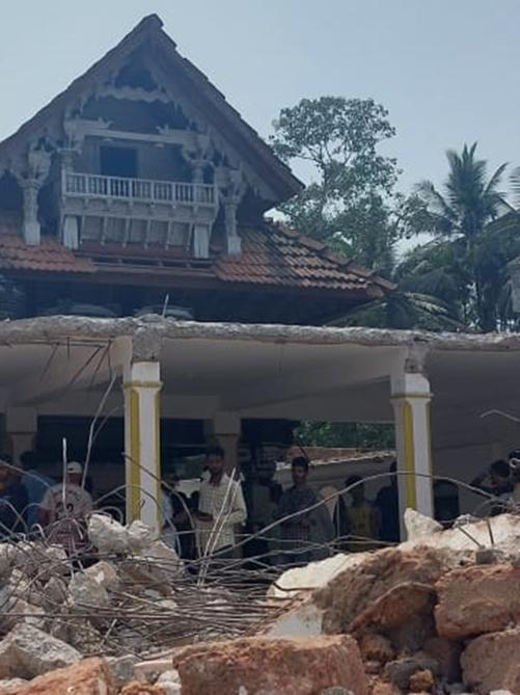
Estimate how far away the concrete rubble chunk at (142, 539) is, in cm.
700.0
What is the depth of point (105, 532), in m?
6.92
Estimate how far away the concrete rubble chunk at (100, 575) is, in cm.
650.0
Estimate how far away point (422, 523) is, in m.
6.59
